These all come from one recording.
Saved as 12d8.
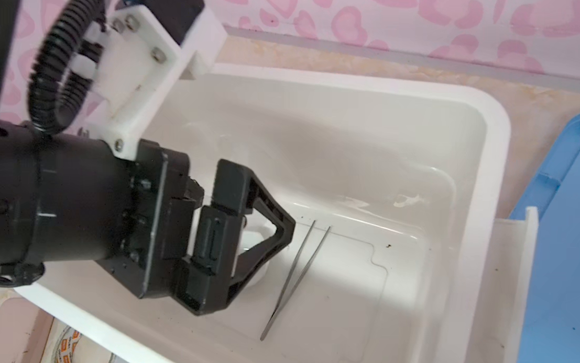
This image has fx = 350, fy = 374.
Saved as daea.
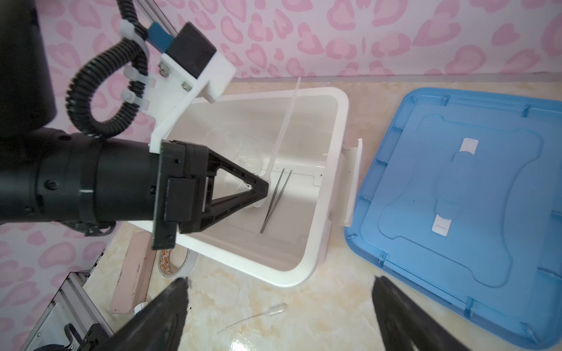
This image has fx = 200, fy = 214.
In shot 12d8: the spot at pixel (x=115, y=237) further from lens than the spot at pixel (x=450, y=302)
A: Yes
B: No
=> B
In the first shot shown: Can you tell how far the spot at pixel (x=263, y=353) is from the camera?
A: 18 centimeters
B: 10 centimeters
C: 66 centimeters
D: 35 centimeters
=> D
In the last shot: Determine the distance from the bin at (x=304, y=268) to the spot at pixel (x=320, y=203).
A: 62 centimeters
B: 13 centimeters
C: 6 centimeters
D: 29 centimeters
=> C
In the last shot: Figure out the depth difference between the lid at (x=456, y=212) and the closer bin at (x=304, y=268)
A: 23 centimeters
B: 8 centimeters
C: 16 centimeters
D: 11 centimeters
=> D
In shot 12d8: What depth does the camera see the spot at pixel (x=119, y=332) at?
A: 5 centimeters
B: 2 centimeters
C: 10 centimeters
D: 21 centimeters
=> D
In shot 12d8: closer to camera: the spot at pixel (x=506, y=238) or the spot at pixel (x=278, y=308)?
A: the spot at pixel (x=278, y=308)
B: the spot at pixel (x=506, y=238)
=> B
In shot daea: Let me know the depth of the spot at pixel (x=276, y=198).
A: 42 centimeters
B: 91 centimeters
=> A
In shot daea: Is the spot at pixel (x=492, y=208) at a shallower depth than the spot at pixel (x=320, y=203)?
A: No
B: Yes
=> A
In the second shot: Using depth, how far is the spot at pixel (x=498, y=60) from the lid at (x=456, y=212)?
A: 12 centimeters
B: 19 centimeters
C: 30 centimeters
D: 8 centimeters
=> C
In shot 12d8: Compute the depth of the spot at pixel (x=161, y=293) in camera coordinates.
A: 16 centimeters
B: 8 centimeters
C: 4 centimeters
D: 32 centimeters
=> A
